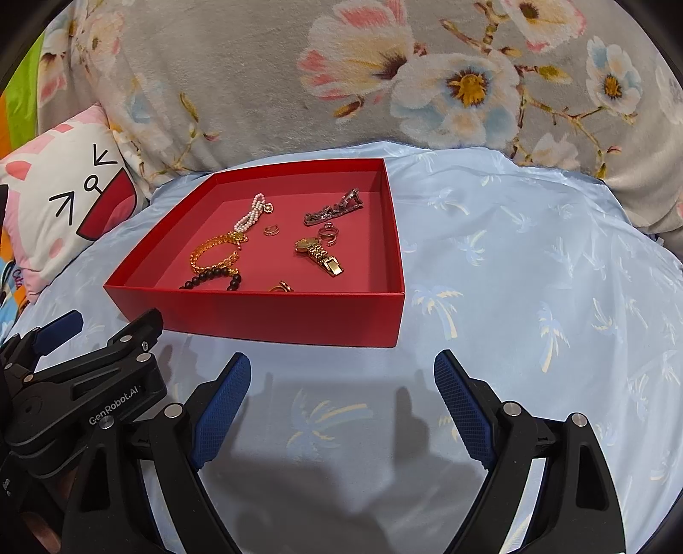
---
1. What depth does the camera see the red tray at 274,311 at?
I'd estimate 15.0 centimeters.
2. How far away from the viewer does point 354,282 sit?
It's roughly 21.5 centimeters from the lens.
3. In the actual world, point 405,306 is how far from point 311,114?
36.5 centimeters
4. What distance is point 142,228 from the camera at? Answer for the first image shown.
Depth: 32.5 centimeters.
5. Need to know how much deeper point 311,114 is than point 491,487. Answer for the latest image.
That's about 33.3 centimeters.
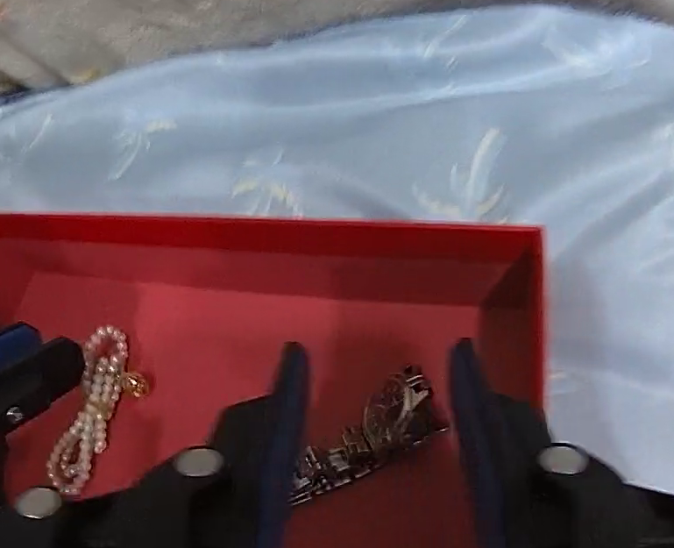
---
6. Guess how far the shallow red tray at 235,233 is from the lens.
About 17.9 centimeters from the camera.
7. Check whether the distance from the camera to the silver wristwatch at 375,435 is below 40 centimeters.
yes
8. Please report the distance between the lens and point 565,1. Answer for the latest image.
Around 20.5 centimeters.
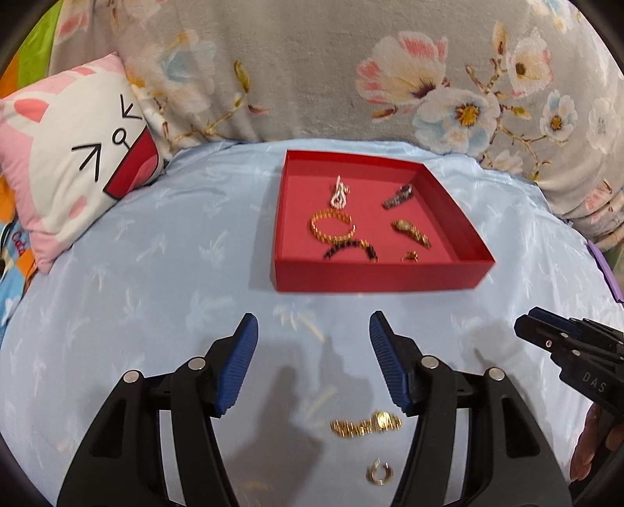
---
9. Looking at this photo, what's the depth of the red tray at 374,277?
Close to 21.6 centimeters.
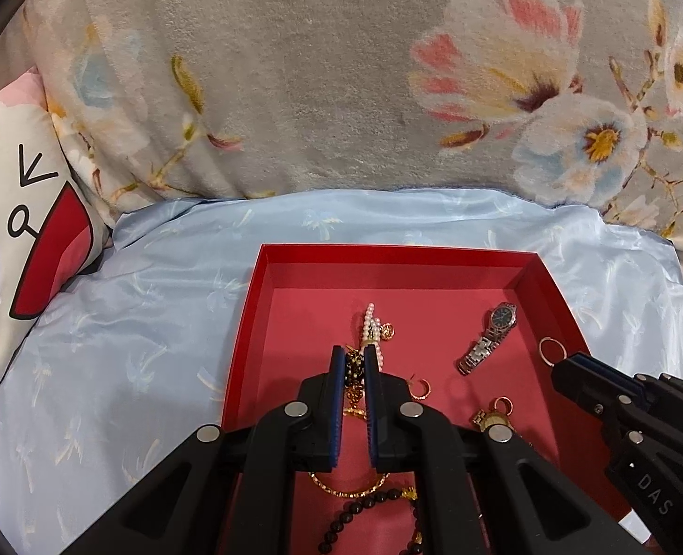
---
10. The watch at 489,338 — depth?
Roughly 20.8 centimeters.
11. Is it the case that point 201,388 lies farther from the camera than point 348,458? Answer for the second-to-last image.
no
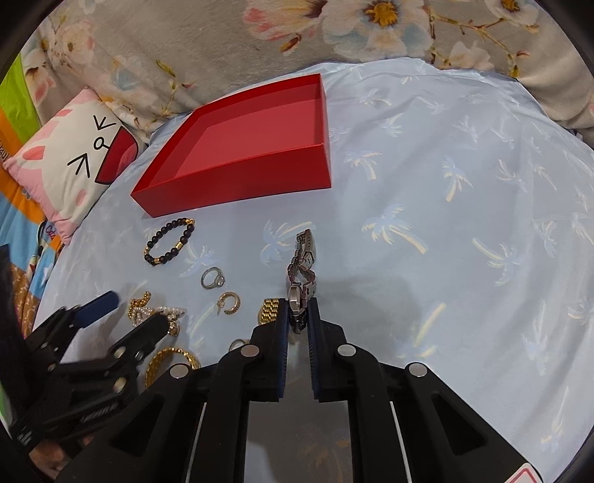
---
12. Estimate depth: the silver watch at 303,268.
The silver watch at 303,268 sits about 15.8 centimeters away.
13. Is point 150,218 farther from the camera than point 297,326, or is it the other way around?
It's point 150,218.
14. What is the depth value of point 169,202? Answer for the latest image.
I'd say 23.8 centimeters.
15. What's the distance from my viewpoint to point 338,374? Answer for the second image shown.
It's roughly 18.9 centimeters from the lens.
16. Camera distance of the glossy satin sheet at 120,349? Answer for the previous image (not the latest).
Close to 19.0 centimeters.
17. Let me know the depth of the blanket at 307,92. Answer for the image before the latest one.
It's roughly 23.2 centimeters from the lens.
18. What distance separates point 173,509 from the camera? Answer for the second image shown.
That's 7.1 centimeters.
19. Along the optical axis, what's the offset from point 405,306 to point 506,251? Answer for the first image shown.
It's 3.1 centimeters deeper.
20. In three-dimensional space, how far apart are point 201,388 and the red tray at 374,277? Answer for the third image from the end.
~18.0 centimeters
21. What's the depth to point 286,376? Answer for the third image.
About 17.1 centimeters from the camera.
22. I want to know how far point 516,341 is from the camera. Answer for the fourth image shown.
About 21.2 centimeters from the camera.
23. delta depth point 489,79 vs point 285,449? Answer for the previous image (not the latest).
Point 489,79 is farther by 13.8 centimeters.
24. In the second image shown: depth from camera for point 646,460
14.6 centimeters, roughly.
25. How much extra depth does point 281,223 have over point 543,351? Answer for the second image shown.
Point 281,223 is 4.2 centimeters farther back.
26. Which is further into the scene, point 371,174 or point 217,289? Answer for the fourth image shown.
Point 371,174, it's more distant.
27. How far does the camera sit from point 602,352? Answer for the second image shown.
Approximately 16.6 centimeters.
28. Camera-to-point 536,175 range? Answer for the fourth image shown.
Close to 28.8 centimeters.
